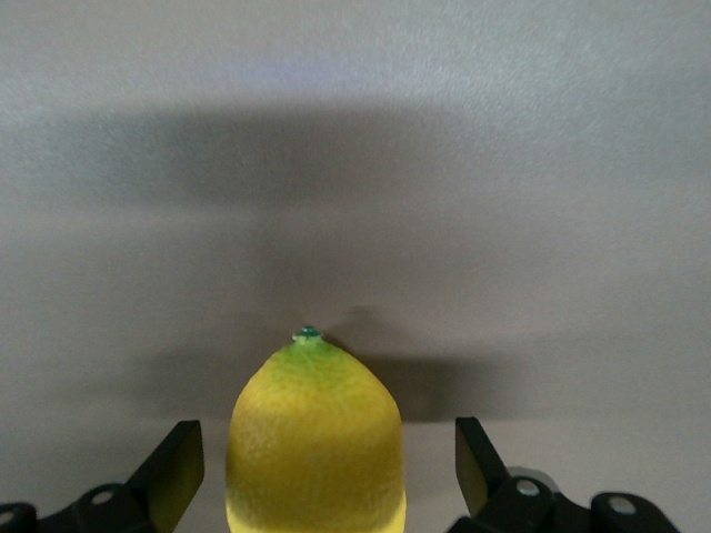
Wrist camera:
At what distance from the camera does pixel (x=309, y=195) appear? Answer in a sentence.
Seen from the camera, pixel (x=309, y=195) lies at a depth of 13.5 cm.
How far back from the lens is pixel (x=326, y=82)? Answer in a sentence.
Pixel (x=326, y=82) lies at roughly 12.5 cm from the camera.
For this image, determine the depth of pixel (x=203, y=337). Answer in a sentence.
The camera sees pixel (x=203, y=337) at a depth of 15.3 cm.
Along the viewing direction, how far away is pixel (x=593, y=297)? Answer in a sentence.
The camera sees pixel (x=593, y=297) at a depth of 14.1 cm.
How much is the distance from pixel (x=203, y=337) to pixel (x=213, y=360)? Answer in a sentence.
As the crow flies, pixel (x=203, y=337) to pixel (x=213, y=360) is 1.0 cm.
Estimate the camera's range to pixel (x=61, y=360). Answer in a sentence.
From where the picture was taken, pixel (x=61, y=360) is about 15.9 cm away.
